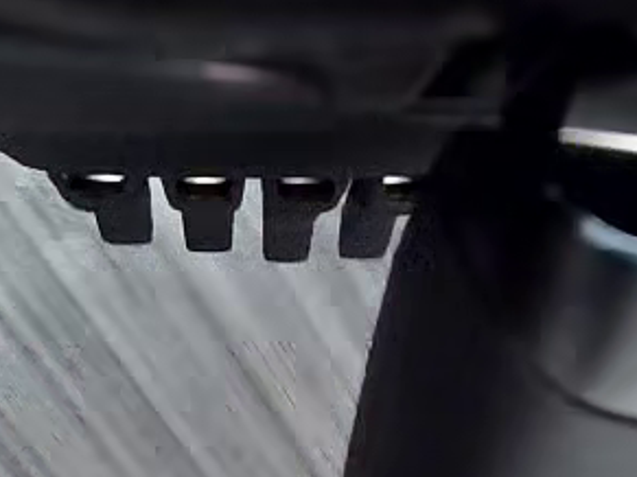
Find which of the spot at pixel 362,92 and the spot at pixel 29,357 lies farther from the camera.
spot at pixel 29,357
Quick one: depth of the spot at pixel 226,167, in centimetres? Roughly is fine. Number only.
9
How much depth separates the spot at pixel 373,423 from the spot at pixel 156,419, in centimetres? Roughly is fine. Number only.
52
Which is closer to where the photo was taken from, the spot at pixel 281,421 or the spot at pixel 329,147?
spot at pixel 329,147
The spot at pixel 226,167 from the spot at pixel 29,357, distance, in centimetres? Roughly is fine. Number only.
51
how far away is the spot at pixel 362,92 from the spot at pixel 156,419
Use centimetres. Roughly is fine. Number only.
58
